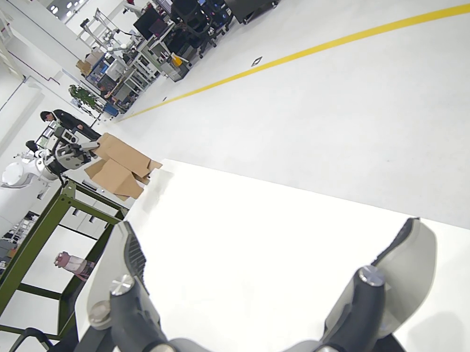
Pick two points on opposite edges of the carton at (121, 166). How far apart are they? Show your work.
True size: about 14.9 cm
Edge pixels: (107, 190), (133, 147)
Size in the image = sqrt((133 - 107)^2 + (190 - 147)^2) = 50 px
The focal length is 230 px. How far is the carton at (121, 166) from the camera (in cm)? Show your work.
Distance from the camera = focal length * true size / size in the image = 230 * 14.9 / 50 = 68.5 cm
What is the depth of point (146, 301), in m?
0.077
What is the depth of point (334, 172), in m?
1.109
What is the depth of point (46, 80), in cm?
462.9
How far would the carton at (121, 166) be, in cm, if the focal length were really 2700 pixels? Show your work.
Distance from the camera = focal length * true size / size in the image = 2700 * 14.9 / 50 = 804.6 cm
